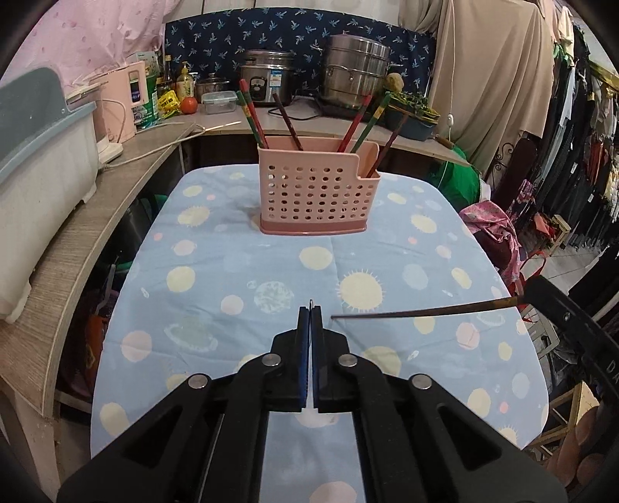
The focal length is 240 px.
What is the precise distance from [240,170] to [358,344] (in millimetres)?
459

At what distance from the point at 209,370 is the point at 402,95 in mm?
1026

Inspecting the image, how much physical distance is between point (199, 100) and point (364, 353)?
1.20 meters

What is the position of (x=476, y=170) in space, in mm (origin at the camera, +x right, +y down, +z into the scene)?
(987, -478, 1107)

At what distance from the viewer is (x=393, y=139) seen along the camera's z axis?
34.1 cm

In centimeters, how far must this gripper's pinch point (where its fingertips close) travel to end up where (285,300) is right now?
17.7

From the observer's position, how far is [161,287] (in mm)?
285

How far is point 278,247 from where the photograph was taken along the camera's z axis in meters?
0.36

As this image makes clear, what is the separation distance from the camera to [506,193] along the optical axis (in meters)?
1.06

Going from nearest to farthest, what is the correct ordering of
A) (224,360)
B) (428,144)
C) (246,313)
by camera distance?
(224,360), (246,313), (428,144)

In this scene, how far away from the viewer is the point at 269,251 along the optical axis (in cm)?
35.7

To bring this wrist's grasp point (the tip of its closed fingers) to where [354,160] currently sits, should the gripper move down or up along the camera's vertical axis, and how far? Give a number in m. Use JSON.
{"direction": "up", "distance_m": 0.159}

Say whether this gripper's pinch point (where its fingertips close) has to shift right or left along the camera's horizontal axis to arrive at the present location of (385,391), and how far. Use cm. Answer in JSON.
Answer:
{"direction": "right", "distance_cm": 2.3}

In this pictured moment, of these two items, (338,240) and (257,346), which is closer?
(257,346)

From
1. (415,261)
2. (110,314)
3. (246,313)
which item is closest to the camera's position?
(246,313)

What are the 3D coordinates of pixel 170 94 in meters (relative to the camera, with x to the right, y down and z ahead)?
(-0.602, -0.674, 0.724)

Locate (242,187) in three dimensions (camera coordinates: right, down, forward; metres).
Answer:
(-0.142, -0.134, 0.475)

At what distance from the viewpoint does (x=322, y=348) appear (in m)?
0.08

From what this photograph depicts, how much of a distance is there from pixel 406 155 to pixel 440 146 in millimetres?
181

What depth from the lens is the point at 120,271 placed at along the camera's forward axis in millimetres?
468

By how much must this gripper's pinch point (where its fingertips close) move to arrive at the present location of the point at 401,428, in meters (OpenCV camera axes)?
(0.023, 0.011, -0.086)

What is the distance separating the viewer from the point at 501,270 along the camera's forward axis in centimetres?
95.7

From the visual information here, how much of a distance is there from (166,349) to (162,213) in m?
0.28

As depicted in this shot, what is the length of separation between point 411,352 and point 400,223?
262 mm

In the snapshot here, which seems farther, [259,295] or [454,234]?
[454,234]

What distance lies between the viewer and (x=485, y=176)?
1.16 metres

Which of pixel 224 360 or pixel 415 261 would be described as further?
pixel 415 261
